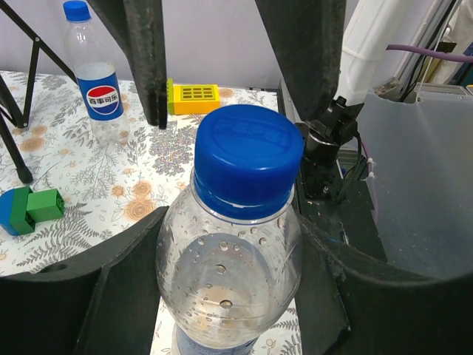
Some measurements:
Prompt: If I tell someone to run a cable straight from the camera to one object, which needs more cable, the plain blue cap at (248, 147) or the bottle at (92, 68)?
Response: The bottle.

Prompt: Which direction should the plain blue cap at (248, 147) be nudged, left or right, to bring it sideways toward the bottle at (92, 68) in the picture?
Response: Left.

Prompt: Suppose a toss meant for the plain blue cap at (248, 147) hit the bottle at (92, 68) instead. Did it go wide to the left or right of the target, as seen by the camera?
Response: Left.

Prompt: Swinging the camera to the right, is the floral table cover at (111, 186) lost from view later or earlier than the middle of the current shot?
Response: Earlier.

